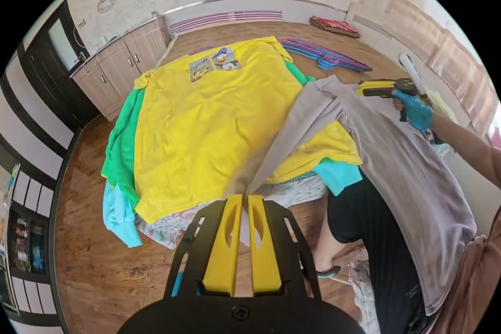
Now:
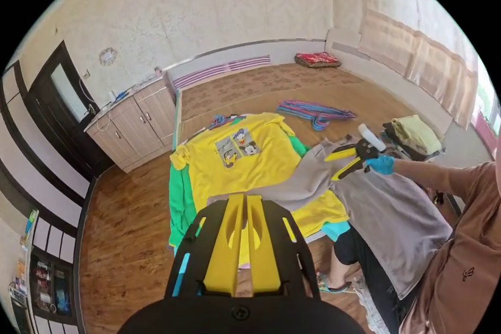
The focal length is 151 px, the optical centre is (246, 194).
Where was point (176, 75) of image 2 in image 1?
[175, 19]
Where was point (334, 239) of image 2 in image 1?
[335, 192]
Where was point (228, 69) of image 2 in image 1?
[232, 18]
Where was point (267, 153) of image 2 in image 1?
[249, 69]
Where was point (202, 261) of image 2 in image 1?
on the gripper
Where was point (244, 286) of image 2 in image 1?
hidden
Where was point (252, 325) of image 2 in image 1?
on the gripper
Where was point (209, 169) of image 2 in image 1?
[171, 87]
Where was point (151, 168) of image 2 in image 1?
hidden
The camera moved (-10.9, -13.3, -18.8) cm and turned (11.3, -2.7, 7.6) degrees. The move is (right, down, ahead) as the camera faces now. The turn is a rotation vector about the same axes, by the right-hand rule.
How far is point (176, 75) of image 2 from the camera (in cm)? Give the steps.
Same point in image 1: (175, 19)
Lens distortion: too large to triangulate
Depth by eye ≈ 142.6 cm
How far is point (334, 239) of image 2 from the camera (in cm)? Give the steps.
Same point in image 1: (335, 192)
Lens distortion: too large to triangulate
Depth by eye ≈ 45.7 cm
